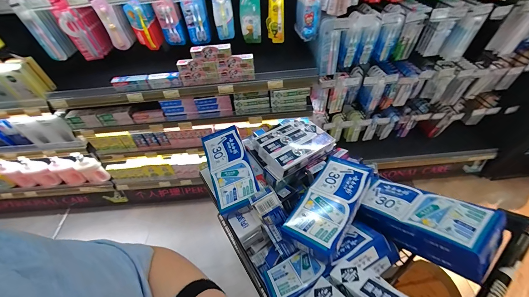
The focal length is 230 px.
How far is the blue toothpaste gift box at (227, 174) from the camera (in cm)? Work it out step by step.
Edges: (211, 133), (239, 208)
Real size ≈ 20.4 cm
Size in pixels = √((239 - 211)² + (208 - 133)²) = 80 px
Depth = focal length · real size / size in pixels = 230 · 20.4 / 80 = 58.6 cm
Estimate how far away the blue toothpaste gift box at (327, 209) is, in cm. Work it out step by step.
Edges: (349, 160), (305, 251)
Real size ≈ 21.6 cm
Size in pixels = √((349 - 305)² + (251 - 160)²) = 101 px
Depth = focal length · real size / size in pixels = 230 · 21.6 / 101 = 49.2 cm
